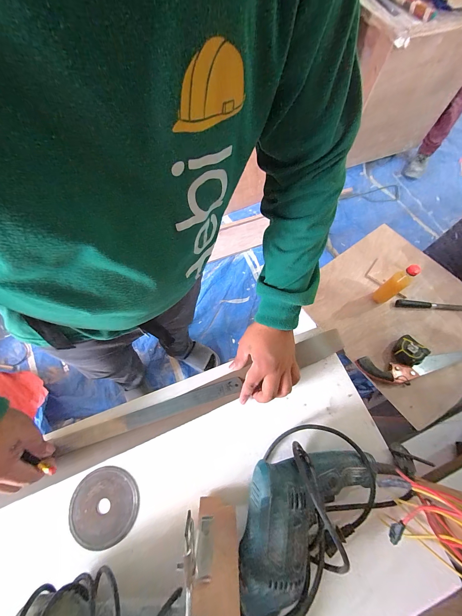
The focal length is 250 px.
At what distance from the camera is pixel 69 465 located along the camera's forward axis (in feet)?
1.272

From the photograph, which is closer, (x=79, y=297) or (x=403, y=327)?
(x=79, y=297)

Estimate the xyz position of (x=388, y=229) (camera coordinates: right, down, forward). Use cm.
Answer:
(62.2, -31.2, 97.5)

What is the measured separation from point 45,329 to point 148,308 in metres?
0.219

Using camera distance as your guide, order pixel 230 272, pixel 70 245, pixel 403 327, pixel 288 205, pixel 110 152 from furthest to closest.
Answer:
pixel 230 272 → pixel 403 327 → pixel 288 205 → pixel 70 245 → pixel 110 152

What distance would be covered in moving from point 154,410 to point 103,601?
0.222 metres

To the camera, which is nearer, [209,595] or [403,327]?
[209,595]

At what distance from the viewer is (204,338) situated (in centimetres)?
126.8

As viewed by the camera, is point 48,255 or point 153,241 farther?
point 153,241

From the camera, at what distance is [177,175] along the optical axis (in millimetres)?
214

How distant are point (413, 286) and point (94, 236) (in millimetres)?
1005

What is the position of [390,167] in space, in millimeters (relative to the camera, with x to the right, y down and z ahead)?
(1177, -1039, 1825)

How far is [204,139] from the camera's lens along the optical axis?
7.88 inches

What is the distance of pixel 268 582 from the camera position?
0.289 m

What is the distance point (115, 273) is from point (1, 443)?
28.7 centimetres

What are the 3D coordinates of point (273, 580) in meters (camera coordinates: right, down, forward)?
(0.050, 0.319, 0.288)

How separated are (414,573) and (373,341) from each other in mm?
541

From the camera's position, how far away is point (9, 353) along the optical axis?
1.197m

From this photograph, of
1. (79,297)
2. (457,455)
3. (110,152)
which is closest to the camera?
(110,152)

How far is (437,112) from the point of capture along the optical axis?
151.3 centimetres

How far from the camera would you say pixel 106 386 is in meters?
1.154

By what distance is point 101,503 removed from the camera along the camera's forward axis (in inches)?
14.64

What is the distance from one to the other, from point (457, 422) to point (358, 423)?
20.90 inches
